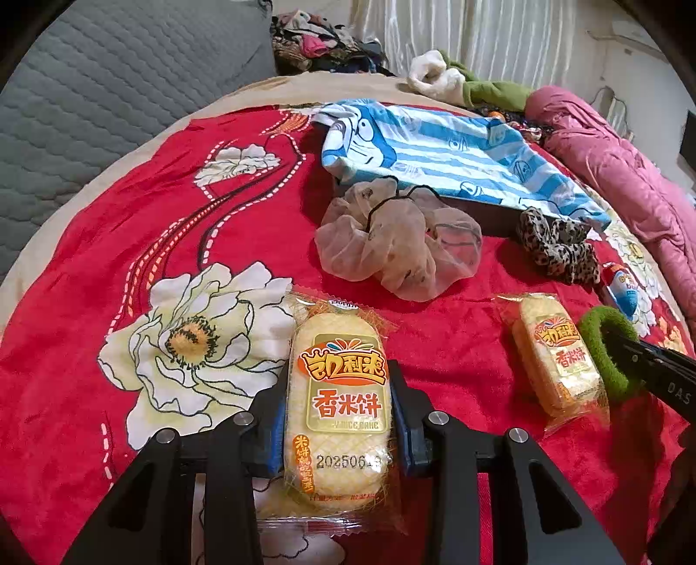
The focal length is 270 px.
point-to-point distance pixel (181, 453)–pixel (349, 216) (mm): 147
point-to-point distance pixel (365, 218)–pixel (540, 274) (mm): 156
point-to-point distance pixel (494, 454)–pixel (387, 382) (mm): 49
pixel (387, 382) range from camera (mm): 98
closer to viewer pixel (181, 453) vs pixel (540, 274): pixel (181, 453)
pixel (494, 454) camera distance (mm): 62
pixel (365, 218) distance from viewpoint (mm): 158
